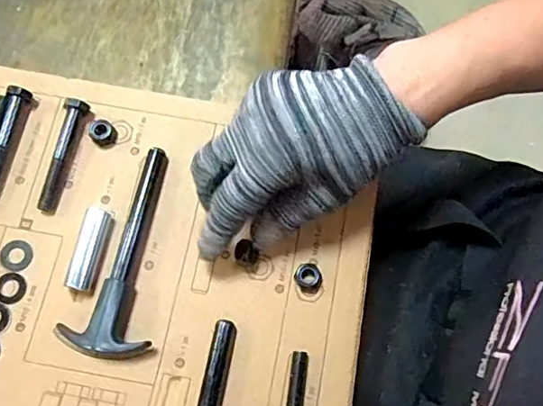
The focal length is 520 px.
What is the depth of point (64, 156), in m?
0.33
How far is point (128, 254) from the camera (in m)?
0.31
